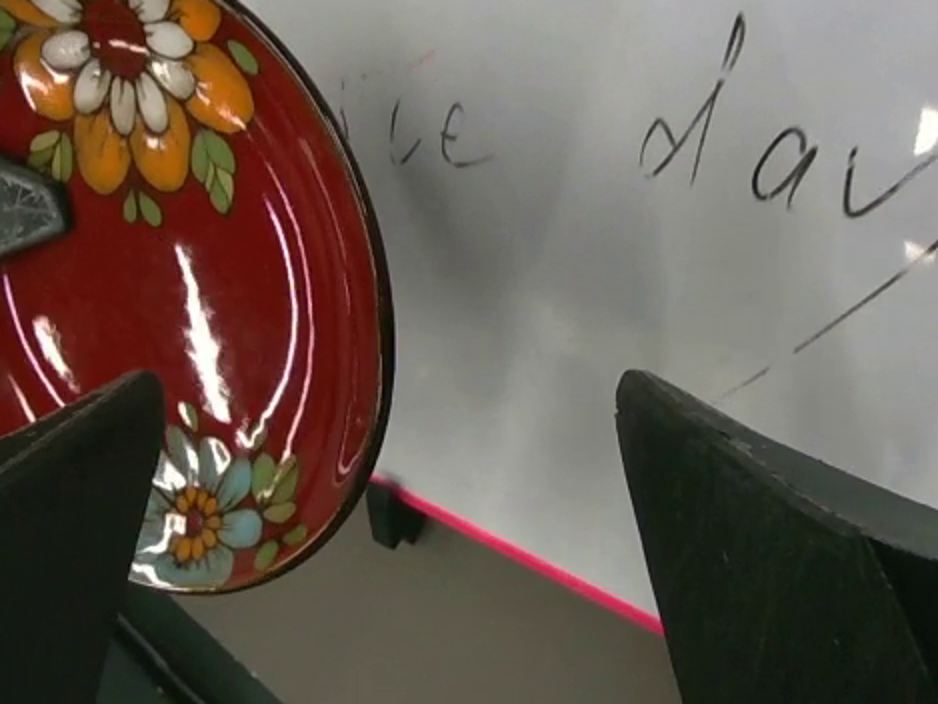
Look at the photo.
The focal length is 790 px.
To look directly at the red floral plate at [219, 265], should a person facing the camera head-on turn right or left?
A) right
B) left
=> A) right
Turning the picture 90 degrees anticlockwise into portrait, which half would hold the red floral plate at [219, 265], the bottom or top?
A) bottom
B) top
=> A) bottom
